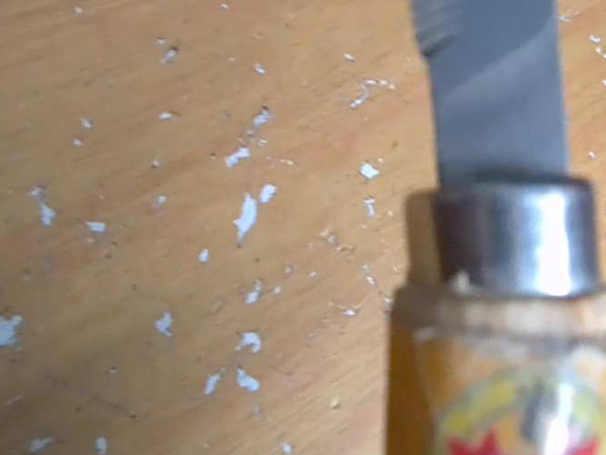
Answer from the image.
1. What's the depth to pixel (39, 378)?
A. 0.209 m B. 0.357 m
A.
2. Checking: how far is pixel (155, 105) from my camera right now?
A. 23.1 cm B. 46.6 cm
A.
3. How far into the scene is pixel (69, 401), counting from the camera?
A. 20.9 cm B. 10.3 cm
A.
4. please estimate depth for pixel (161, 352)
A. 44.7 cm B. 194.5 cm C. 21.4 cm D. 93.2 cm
C.
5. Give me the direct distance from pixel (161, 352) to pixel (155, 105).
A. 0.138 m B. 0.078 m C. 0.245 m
B.
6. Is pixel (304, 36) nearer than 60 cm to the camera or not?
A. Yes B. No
A.
